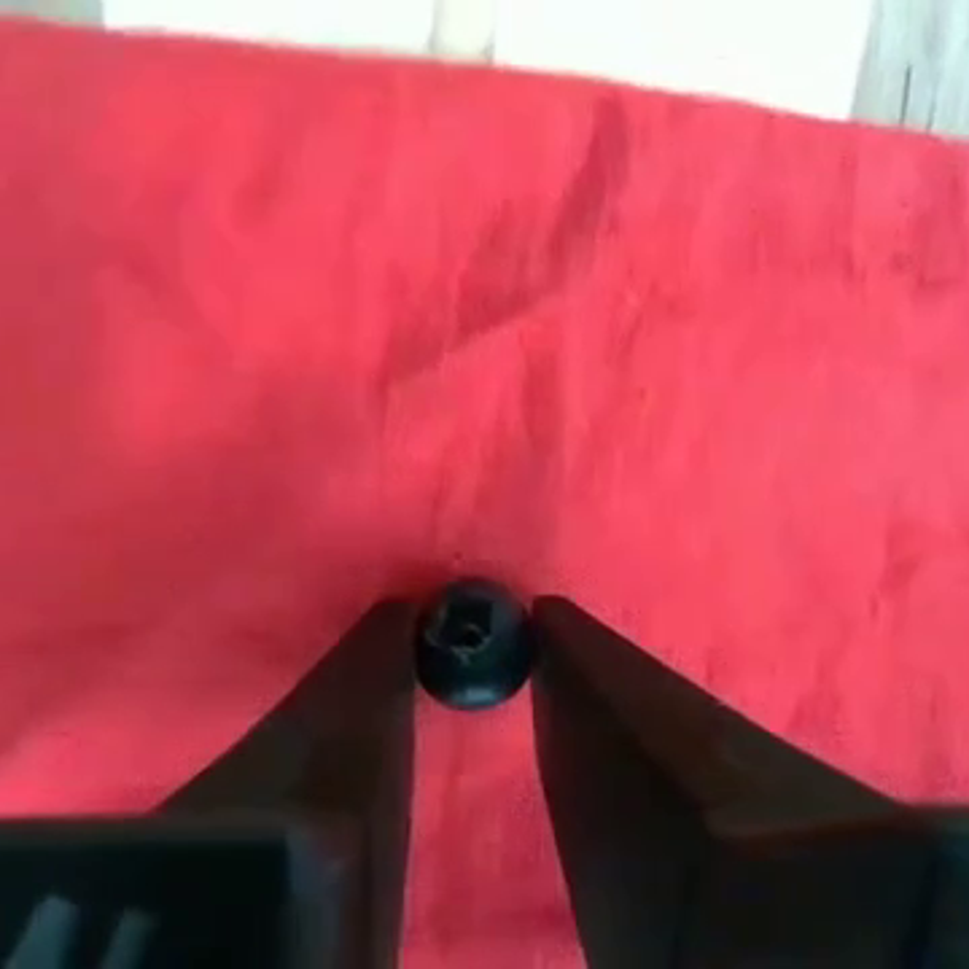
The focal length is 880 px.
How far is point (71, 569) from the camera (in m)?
0.099
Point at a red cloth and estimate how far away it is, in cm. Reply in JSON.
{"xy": [79, 348], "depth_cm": 9.2}
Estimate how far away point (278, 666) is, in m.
0.102
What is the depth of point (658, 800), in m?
0.064
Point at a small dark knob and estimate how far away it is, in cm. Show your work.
Pixel: (475, 641)
Opposite edges: (473, 580), (473, 709)
Apparent size = 709 − 580 = 129 px
True size ≈ 1.5 cm
Distance from the camera = focal length × true size ÷ apparent size = 880 × 1.5 ÷ 129 = 10.2 cm
